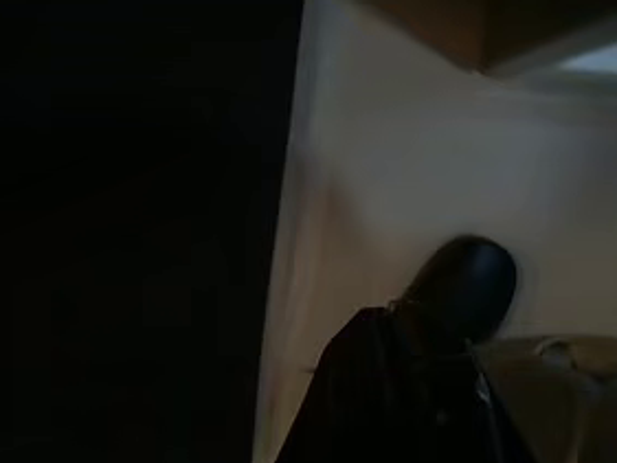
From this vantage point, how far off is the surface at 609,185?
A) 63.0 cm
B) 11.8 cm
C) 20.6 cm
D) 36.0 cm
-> A)
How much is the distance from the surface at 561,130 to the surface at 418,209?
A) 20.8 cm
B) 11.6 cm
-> B)
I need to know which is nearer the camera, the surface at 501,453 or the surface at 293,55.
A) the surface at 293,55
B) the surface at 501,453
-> B)
